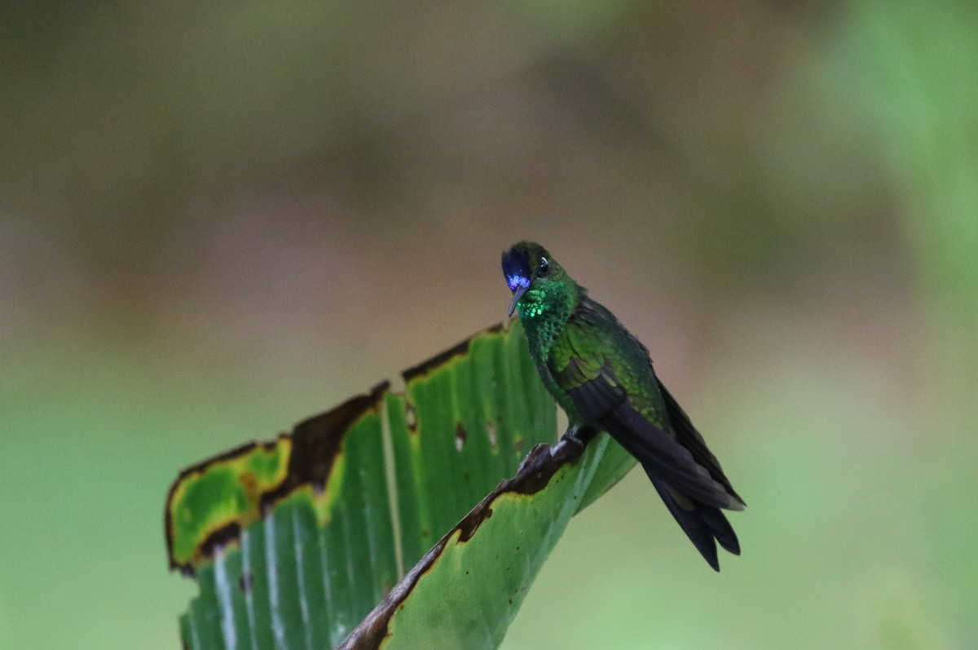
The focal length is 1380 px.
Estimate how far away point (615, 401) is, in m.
0.35
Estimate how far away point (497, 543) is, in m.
0.31
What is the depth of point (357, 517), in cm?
41.1
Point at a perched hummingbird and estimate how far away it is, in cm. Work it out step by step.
Pixel: (617, 395)
Edge pixels: (505, 250), (737, 553)
Size in the image = √((737 - 505)² + (553 - 250)²) = 382 px
Real size ≈ 10.0 cm
Depth = focal length × real size / size in the image = 1380 × 10.0 / 382 = 36.1 cm
